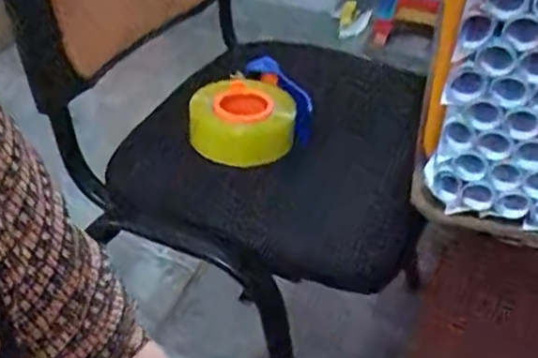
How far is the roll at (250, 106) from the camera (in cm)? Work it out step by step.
Endpoints: (188, 111), (312, 111)
Real span ~ 16.2 cm
Apparent span = 312 - 188 = 124 px
Focal length ~ 680 px
Distance from the camera = focal length * real span / apparent span = 680 * 16.2 / 124 = 88.8 cm
